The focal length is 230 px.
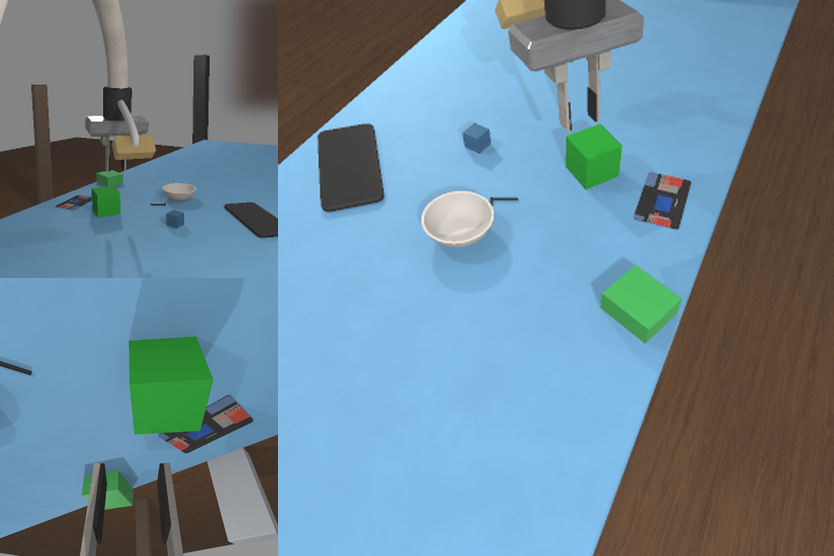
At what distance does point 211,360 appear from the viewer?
0.594 feet

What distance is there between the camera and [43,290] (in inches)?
5.42

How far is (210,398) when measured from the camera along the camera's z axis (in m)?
0.212

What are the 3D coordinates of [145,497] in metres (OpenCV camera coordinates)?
(0.067, 0.801, 2.286)

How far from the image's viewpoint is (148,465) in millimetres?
302

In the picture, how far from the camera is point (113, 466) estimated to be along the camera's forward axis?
0.301 metres

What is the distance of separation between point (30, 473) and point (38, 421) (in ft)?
0.379

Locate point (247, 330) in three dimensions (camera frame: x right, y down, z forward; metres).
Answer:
(0.077, -0.061, 0.163)

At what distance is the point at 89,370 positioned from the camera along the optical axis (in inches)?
7.22

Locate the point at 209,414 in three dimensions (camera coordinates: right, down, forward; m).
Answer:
(0.070, -0.003, 0.228)

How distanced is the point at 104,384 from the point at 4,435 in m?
0.132

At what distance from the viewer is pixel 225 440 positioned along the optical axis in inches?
10.43

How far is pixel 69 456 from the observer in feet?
0.918

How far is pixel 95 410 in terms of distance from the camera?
0.721 feet

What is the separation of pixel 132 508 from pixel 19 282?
2.645m
